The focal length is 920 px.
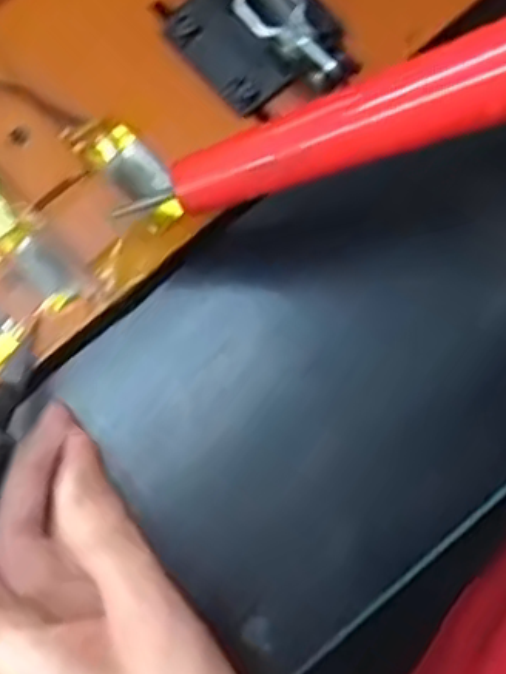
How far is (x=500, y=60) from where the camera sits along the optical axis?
10.18 inches

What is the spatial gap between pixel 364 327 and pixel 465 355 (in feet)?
0.147

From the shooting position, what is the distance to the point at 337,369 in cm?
38.9

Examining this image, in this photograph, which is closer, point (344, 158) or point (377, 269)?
point (344, 158)

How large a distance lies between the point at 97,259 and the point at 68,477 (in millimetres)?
91

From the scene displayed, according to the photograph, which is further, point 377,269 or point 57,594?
point 377,269

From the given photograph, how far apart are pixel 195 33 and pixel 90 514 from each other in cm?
18.7

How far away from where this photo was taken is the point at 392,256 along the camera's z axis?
0.393m

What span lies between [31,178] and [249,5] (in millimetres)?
103

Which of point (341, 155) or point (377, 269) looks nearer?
point (341, 155)

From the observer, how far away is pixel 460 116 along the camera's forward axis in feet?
0.868

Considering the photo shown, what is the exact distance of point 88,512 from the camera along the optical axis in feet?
0.915

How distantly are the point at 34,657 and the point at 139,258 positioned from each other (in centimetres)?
14.4

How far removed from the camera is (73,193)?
338mm

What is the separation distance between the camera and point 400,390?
0.394 metres

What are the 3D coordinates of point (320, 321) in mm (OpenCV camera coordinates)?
(27, -7, 387)

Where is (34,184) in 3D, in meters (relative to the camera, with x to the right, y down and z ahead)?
(-0.082, -0.057, 0.334)

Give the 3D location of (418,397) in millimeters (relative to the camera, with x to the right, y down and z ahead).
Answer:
(68, 24, 396)

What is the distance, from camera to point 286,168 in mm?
284

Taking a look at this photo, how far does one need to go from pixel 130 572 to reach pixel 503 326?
0.205 m

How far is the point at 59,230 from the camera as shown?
337 mm
